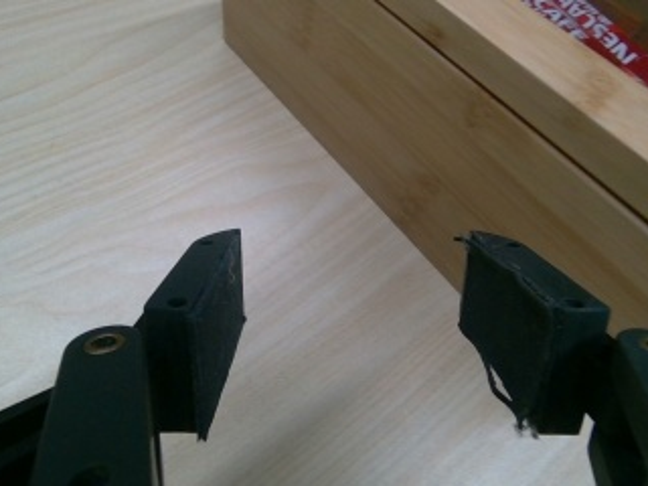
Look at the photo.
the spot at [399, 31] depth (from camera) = 13.5 cm
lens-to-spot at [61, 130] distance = 18.8 cm
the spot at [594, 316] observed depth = 6.8 cm
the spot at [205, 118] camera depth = 20.3 cm
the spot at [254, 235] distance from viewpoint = 17.4 cm
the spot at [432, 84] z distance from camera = 13.5 cm
